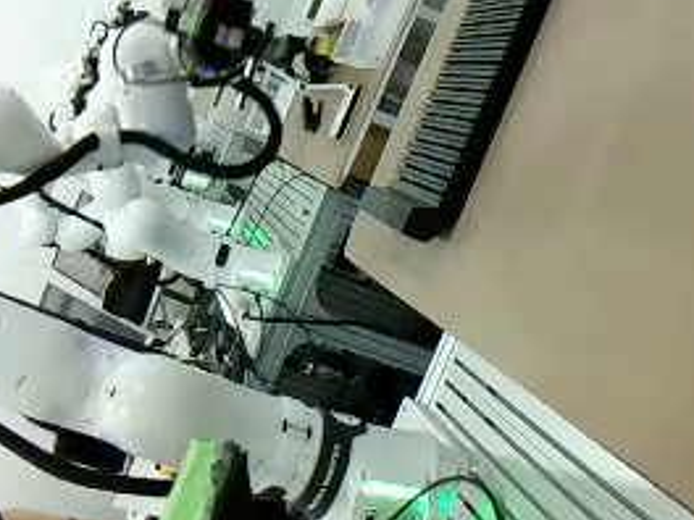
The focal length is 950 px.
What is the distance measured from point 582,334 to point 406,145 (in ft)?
1.569

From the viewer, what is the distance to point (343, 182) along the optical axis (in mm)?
2052

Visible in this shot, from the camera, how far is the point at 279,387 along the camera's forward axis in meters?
2.305

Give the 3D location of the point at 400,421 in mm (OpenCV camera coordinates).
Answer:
(66, 209, 1212)

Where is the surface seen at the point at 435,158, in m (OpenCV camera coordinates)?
(0.090, -0.104, 0.973)

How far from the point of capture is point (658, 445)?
52.1 centimetres

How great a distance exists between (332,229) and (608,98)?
144.2cm

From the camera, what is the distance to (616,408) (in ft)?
1.882

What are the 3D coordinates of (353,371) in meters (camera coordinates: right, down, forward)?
(0.014, 0.290, 2.457)

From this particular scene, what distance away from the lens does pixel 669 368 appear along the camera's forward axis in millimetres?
538

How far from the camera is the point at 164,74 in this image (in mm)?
1168

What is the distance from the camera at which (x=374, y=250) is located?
1118mm

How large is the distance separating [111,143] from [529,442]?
0.635 metres

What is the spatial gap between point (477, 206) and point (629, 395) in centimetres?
35.9

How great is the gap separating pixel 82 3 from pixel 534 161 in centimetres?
442.2

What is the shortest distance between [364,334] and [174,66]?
3.713ft

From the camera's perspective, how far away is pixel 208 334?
248.7 centimetres

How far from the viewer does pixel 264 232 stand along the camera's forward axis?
2510 millimetres
